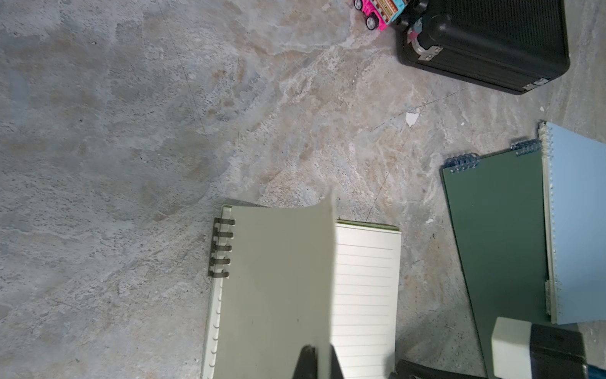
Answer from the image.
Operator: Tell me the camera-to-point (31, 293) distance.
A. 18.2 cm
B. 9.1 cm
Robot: A.
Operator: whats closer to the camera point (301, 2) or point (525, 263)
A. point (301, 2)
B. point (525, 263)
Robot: A.
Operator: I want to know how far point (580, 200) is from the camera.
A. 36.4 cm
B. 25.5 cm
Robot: A.
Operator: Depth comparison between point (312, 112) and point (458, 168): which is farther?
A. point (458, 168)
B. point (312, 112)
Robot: A.
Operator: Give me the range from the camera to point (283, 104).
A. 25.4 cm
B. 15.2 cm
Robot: A.
